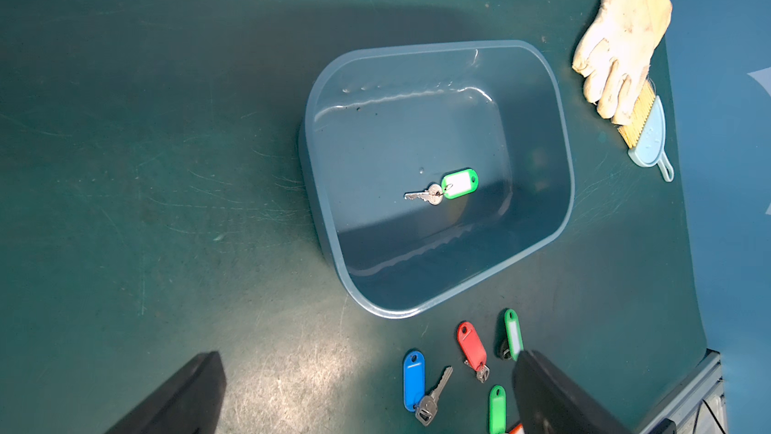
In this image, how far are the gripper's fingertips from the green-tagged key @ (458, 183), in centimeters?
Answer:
It's 22.7 cm.
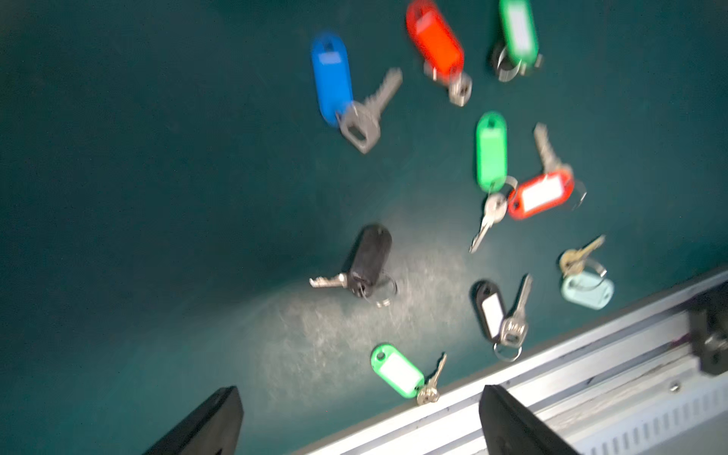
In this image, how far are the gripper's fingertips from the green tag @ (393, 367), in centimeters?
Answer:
It's 10.7 cm.
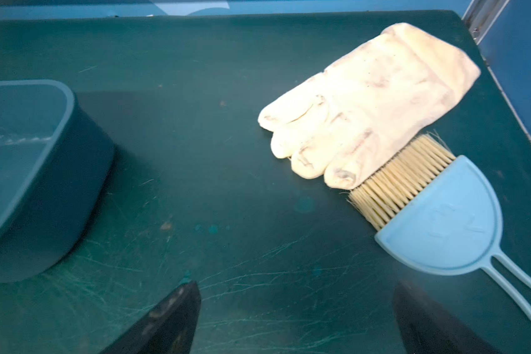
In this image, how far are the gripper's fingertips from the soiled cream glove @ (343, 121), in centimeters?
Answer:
It's 18.9 cm.
